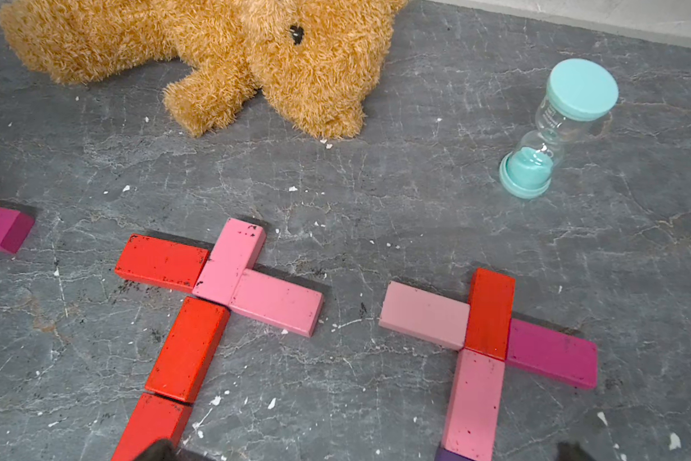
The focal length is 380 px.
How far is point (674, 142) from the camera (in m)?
0.354
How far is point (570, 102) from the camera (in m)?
0.239
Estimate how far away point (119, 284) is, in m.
0.281
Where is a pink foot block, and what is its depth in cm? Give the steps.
Location: (421, 314)
Endpoints: (383, 303), (466, 328)
Apparent size = √((466 − 383)² + (328 − 303)²) = 87 px
Actual size ≈ 6.0 cm
Depth = focal length × actual size / apparent size = 380 × 6.0 / 87 = 26.2 cm
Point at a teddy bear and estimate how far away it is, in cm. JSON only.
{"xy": [275, 12], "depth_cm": 26.9}
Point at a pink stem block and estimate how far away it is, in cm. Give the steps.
Location: (272, 300)
Endpoints: (236, 289), (317, 315)
Apparent size = √((317 − 236)² + (315 − 289)²) = 85 px
Actual size ≈ 6.0 cm
Depth = focal length × actual size / apparent size = 380 × 6.0 / 85 = 26.8 cm
